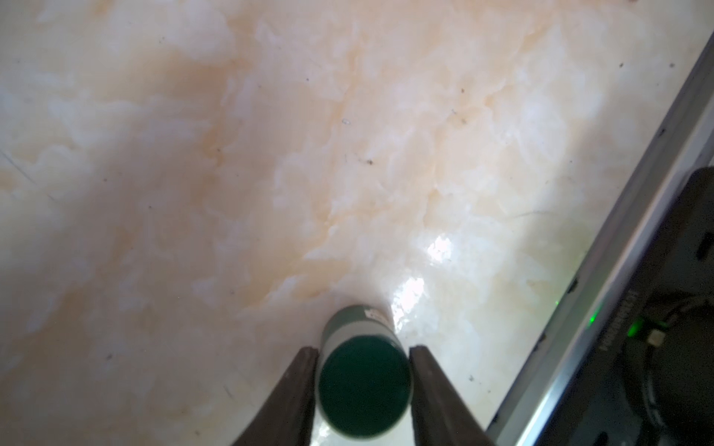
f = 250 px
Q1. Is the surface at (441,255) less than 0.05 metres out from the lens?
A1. no

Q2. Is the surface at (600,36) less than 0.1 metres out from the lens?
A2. no

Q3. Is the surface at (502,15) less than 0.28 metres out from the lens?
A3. yes

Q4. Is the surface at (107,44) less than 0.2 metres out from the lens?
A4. yes

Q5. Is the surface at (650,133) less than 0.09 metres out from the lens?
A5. no

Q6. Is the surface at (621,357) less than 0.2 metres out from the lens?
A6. yes

